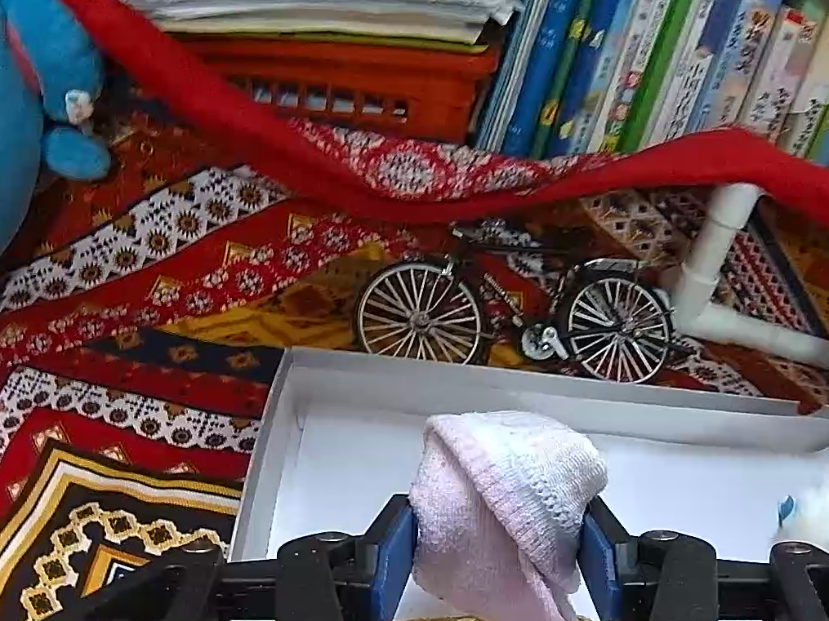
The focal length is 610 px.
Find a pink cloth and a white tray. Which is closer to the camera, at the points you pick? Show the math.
Pink cloth: pixel (501, 490), depth ≈ 13.3 cm
White tray: pixel (701, 464), depth ≈ 28.7 cm
Compare the depths: 13.3 < 28.7
Closer: pink cloth
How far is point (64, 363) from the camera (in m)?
0.244
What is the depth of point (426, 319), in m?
0.296
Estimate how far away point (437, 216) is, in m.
0.301
